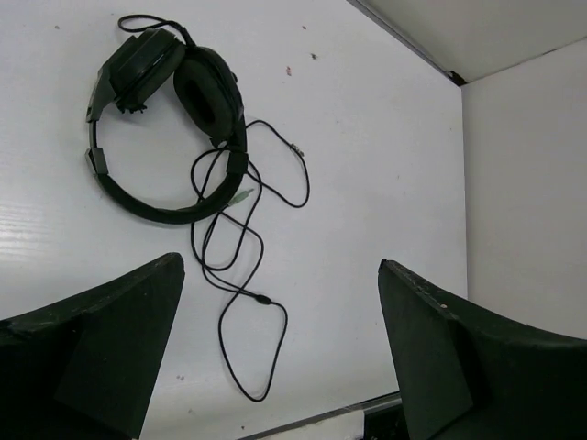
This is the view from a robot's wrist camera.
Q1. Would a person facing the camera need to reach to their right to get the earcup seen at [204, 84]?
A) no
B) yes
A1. B

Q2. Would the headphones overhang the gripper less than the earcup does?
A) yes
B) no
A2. B

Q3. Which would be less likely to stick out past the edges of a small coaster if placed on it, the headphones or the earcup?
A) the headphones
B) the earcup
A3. B

